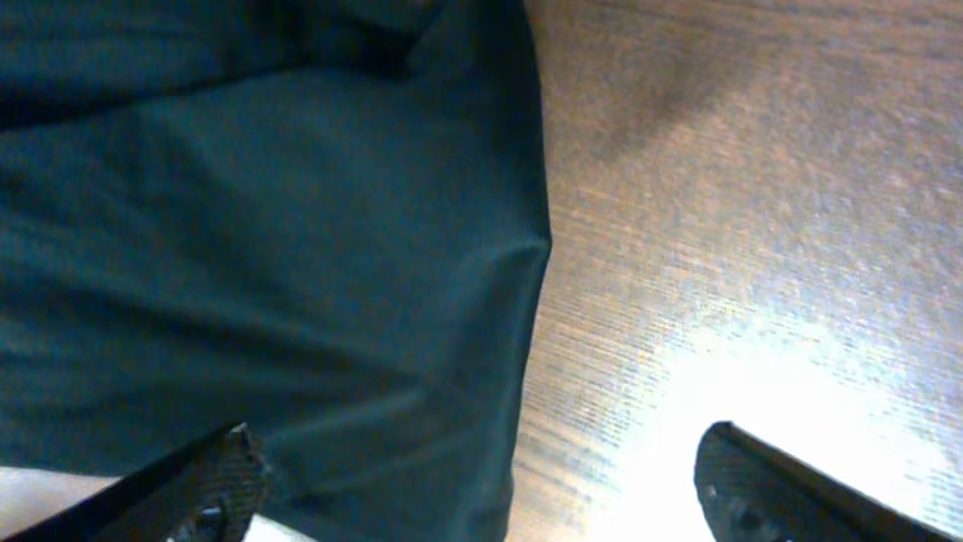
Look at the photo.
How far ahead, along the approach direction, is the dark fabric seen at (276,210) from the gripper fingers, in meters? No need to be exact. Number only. 0.11
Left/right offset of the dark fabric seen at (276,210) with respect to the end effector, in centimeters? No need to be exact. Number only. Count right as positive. -8
